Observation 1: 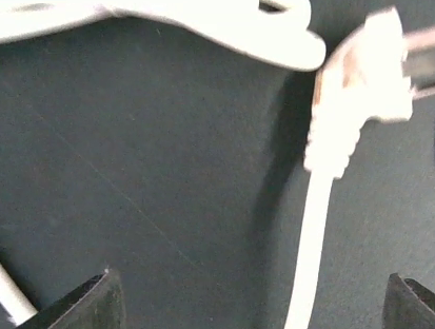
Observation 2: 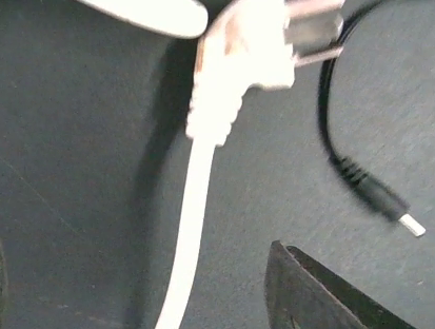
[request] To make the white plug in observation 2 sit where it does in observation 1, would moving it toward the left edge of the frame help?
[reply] no
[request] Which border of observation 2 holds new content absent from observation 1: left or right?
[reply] right
